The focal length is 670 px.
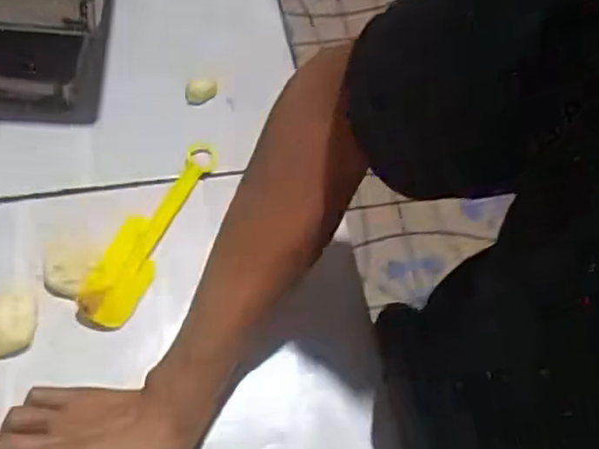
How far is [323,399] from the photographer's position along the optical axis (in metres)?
0.518

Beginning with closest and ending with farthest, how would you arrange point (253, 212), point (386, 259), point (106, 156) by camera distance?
point (253, 212)
point (386, 259)
point (106, 156)

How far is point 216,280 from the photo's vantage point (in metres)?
0.442

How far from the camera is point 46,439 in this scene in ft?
1.391

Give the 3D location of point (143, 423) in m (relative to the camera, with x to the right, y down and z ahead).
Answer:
(-0.107, 0.138, 0.448)

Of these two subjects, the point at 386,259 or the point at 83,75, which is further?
the point at 83,75

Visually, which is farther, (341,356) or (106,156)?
(106,156)

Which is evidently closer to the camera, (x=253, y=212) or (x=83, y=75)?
(x=253, y=212)

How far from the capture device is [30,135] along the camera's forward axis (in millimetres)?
584

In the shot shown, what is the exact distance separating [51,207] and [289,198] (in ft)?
0.839

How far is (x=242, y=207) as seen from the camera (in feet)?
1.421

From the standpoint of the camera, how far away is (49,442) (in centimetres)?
42.3

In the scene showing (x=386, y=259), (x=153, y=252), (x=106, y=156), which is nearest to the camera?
(x=386, y=259)

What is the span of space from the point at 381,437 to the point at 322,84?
0.884 ft

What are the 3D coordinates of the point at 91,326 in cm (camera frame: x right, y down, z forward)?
(-16.7, 8.3, 52.0)

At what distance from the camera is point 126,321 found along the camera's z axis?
0.526m

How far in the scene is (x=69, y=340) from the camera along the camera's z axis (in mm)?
512

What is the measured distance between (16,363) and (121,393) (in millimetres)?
97

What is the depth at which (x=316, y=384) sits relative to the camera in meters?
0.520

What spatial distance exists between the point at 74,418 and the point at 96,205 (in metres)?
0.203

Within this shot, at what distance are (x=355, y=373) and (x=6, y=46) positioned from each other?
0.393 metres

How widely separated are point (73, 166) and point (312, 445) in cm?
33.0

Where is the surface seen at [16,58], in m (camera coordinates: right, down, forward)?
(-0.243, -0.144, 0.552)
